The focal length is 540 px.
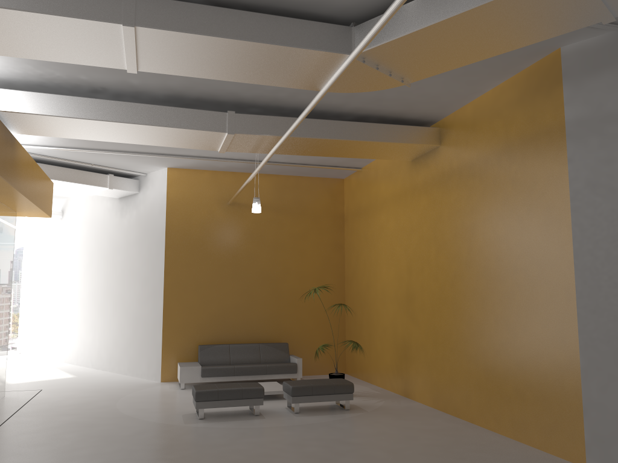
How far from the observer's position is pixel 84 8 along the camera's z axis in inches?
181

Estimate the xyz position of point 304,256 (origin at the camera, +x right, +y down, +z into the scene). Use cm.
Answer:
(-10, 57, 1213)

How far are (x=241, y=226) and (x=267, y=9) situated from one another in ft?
23.0

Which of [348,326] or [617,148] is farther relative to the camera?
[348,326]

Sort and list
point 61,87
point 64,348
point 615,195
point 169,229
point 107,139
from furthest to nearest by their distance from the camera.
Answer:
point 64,348 → point 169,229 → point 107,139 → point 61,87 → point 615,195

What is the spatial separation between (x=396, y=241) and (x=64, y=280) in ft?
31.8

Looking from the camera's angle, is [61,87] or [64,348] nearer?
[61,87]

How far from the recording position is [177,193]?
11.5 meters

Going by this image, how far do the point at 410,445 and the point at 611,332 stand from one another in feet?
8.34

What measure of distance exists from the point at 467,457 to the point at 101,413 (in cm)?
535

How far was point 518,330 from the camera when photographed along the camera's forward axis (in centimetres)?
650

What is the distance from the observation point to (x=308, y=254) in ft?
39.9

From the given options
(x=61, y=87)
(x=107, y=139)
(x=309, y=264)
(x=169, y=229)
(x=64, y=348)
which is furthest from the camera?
(x=64, y=348)

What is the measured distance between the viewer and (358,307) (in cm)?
1148

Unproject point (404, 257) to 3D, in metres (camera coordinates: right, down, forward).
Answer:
(1.69, 0.46, 9.51)

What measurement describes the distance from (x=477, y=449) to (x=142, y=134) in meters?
5.96

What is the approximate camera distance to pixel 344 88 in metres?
6.13

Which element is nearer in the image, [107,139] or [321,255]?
[107,139]

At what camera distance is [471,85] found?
7.07m

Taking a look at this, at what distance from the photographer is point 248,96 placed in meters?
7.44

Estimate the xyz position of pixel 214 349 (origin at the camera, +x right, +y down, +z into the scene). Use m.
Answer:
(-1.93, 2.43, 10.94)

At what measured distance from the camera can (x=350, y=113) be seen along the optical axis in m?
8.13

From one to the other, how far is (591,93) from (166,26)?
14.4 ft
